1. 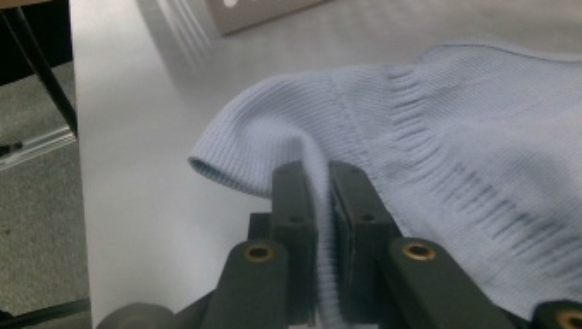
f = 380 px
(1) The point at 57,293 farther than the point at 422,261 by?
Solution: 33 inches
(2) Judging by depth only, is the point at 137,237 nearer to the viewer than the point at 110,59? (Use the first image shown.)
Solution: Yes
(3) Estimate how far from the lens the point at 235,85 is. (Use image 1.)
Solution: 8 inches
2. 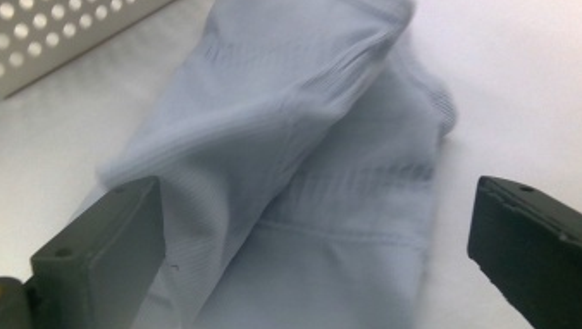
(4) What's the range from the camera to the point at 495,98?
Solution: 9 inches
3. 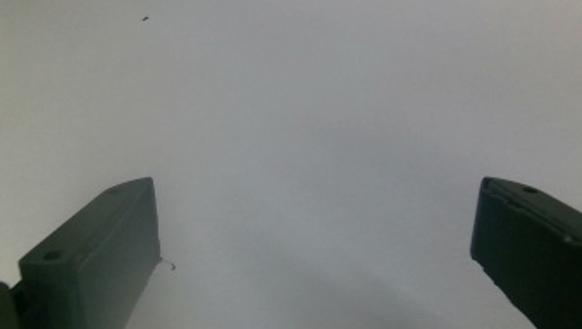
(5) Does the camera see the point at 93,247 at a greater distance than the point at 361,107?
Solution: No
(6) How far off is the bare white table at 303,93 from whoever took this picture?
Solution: 8 inches
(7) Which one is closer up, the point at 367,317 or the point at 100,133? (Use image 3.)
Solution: The point at 367,317
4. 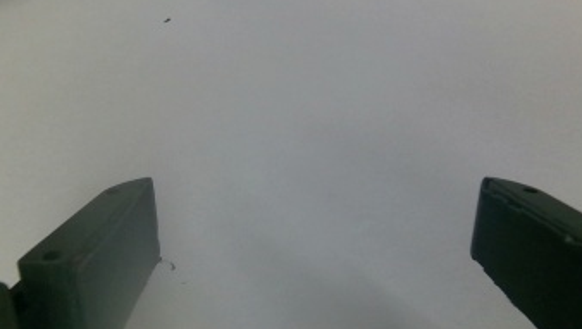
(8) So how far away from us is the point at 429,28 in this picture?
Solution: 10 inches
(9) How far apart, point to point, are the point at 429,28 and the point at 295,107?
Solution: 4 inches
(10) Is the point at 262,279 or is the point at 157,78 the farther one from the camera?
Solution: The point at 157,78
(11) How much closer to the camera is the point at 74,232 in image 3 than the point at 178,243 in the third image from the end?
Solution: 2 inches
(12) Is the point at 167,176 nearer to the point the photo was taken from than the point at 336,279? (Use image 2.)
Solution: Yes
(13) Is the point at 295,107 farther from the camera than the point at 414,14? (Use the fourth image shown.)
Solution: No
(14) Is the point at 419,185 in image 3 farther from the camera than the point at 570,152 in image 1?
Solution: Yes
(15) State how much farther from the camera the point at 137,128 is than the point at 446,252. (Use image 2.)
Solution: 3 inches
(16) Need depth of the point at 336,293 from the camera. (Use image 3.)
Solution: 5 inches
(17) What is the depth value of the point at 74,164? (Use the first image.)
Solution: 47 inches
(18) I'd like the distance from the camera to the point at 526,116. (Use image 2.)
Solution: 8 inches
